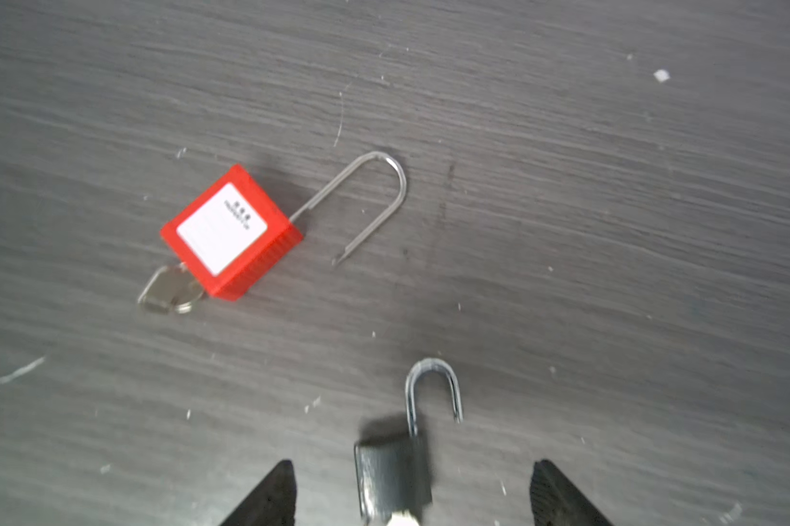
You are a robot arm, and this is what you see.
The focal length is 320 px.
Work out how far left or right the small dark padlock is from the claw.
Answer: 0.010 m to the left
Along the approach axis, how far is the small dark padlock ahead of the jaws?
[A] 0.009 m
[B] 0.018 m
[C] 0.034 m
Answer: [C]
